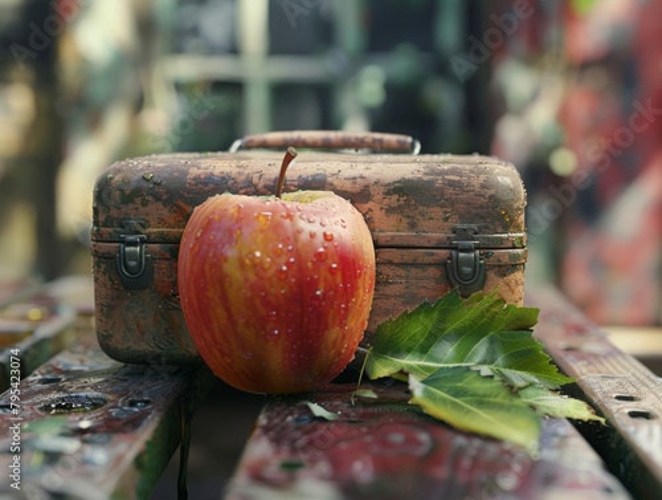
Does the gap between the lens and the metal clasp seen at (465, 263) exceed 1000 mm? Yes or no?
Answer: no
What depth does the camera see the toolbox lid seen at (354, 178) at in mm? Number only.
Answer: 625
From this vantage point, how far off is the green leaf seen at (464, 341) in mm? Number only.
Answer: 593
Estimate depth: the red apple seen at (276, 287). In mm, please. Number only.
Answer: 558
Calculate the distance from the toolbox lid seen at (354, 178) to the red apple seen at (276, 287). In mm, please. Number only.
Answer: 89
